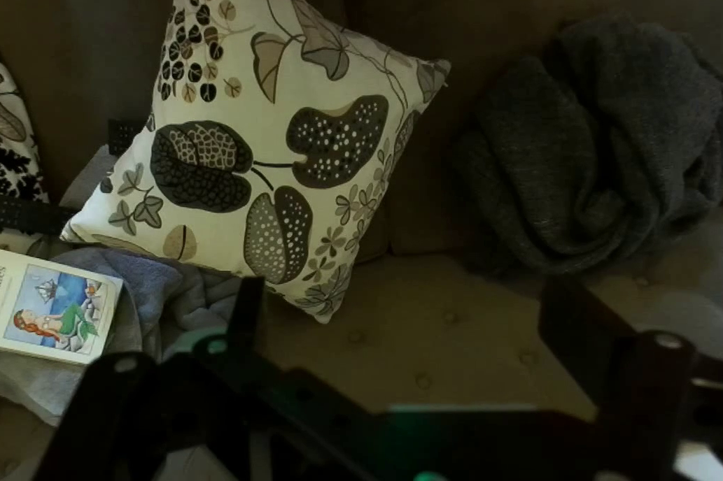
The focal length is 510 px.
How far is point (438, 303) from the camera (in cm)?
85.9
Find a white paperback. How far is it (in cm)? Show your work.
Pixel: (34, 305)
Opposite edges: (20, 352), (43, 260)
Size in pixels = √((43 − 20)² + (352 − 260)²) = 95 px
Physical size ≈ 12.6 cm
Depth = focal length × physical size ÷ size in pixels = 510 × 12.6 ÷ 95 = 67.6 cm
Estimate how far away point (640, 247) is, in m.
0.770
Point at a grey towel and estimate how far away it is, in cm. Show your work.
Pixel: (594, 153)
Opposite edges: (546, 52), (671, 238)
Size in pixels = √((671 − 546)² + (238 − 52)²) = 224 px
Physical size ≈ 32.9 cm
Depth = focal length × physical size ÷ size in pixels = 510 × 32.9 ÷ 224 = 74.9 cm
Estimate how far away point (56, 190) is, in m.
0.812
